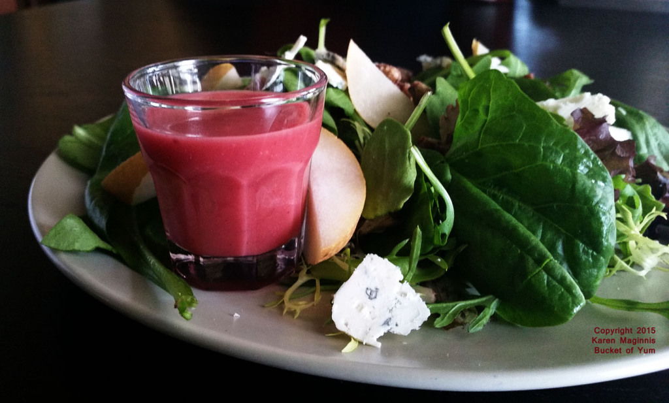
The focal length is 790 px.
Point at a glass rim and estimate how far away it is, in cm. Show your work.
Location: (228, 101)
Edges: (121, 85), (326, 81)
Apparent size = √((326 − 121)² + (85 − 81)²) = 205 px
Physical size ≈ 5.8 cm
Depth = focal length × physical size ÷ apparent size = 790 × 5.8 ÷ 205 = 22.4 cm
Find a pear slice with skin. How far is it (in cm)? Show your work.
Location: (332, 198)
Edges: (323, 260), (339, 138)
Apparent size = √((339 − 323)² + (260 − 138)²) = 123 px
Physical size ≈ 3.8 cm
Depth = focal length × physical size ÷ apparent size = 790 × 3.8 ÷ 123 = 24.4 cm
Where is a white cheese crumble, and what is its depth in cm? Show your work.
Location: (377, 303)
Edges: (332, 300), (426, 306)
Apparent size = √((426 − 332)² + (306 − 300)²) = 94 px
Physical size ≈ 2.6 cm
Depth = focal length × physical size ÷ apparent size = 790 × 2.6 ÷ 94 = 21.9 cm
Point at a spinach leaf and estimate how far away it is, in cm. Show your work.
Location: (526, 204)
Edges: (486, 72), (562, 321)
Apparent size = √((562 − 486)² + (321 − 72)²) = 260 px
Physical size ≈ 7.6 cm
Depth = focal length × physical size ÷ apparent size = 790 × 7.6 ÷ 260 = 23.1 cm
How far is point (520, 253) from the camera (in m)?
0.225
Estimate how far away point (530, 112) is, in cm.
23.4
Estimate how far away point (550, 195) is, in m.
0.229
